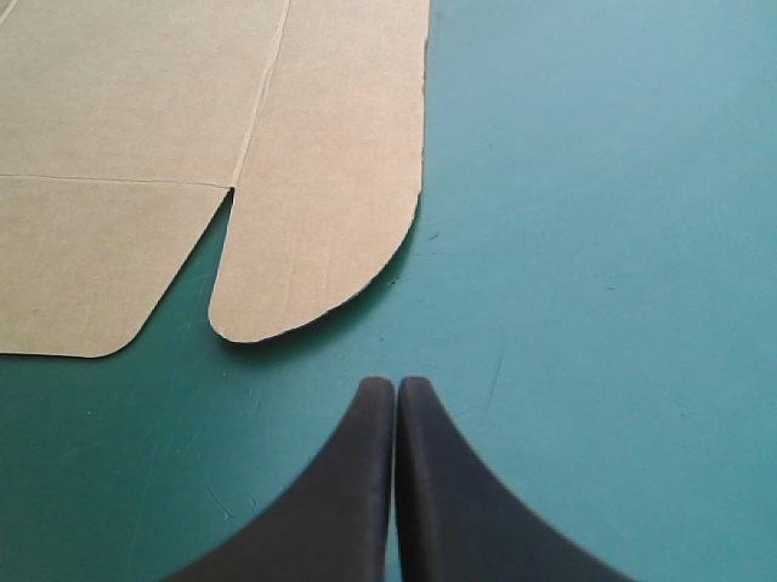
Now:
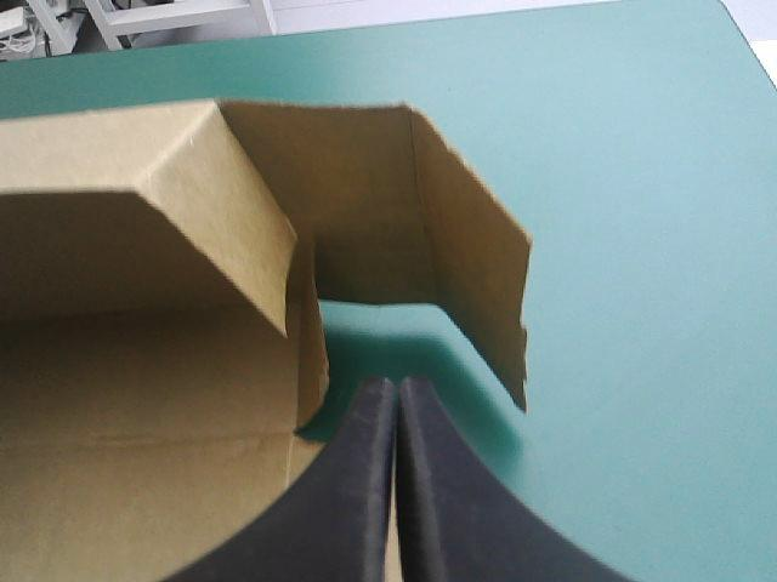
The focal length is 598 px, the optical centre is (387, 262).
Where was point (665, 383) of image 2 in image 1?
[688, 164]
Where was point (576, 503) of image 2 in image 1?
[569, 281]
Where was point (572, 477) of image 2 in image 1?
[567, 254]
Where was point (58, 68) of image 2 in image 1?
out of view
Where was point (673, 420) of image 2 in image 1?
[694, 201]
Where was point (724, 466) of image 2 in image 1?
[753, 251]
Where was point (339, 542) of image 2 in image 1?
on the gripper
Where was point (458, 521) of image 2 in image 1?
on the gripper
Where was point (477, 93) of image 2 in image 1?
out of view
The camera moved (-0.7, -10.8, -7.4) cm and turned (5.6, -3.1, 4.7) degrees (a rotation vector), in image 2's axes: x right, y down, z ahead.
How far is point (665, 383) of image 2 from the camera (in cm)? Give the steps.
Same point in image 1: (688, 164)
Lens distortion: small
Corrected for the turn = (688, 164) rotated by (-5.6, 3.1, -4.7) degrees = (718, 195)
Shift in y = 195 - 383 = -188 px
Pixels from centre = 195 - 262 = -67 px
Depth = (focal length * move down - pixels from centre * move ahead) / shift = (598 * (-10.8) - (-67) * (-7.4)) / (-188) = (-6458.4 - 495.8) / (-188) = -6954.2 / (-188) = 37.0 cm
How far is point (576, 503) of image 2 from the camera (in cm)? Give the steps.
Same point in image 1: (569, 281)
Lens distortion: small
Corrected for the turn = (569, 281) rotated by (-5.6, 3.1, -4.7) degrees = (610, 324)
Shift in y = 324 - 503 = -179 px
Pixels from centre = 324 - 262 = 62 px
Depth = (focal length * move down - pixels from centre * move ahead) / shift = (598 * (-10.8) - 62 * (-7.4)) / (-179) = (-6458.4 - (-458.8)) / (-179) = -5999.6 / (-179) = 33.5 cm
